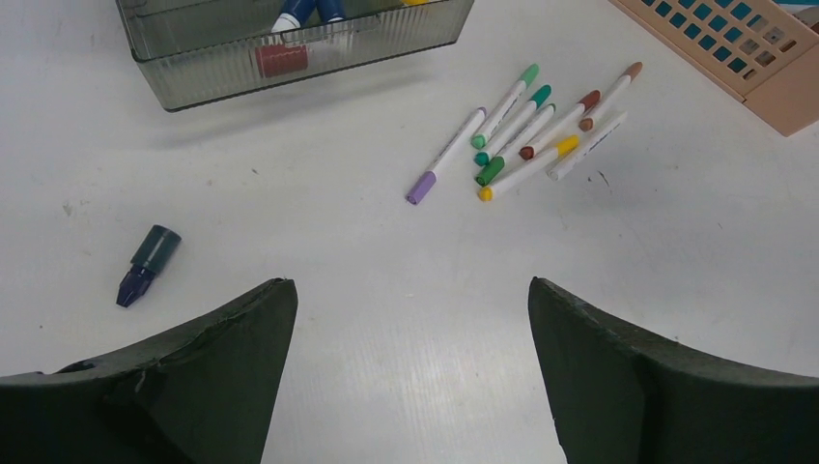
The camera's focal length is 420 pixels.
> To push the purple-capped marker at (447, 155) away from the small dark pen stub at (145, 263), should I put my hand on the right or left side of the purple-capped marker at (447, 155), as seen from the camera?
left
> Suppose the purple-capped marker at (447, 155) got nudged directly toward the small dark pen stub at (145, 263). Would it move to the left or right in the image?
left
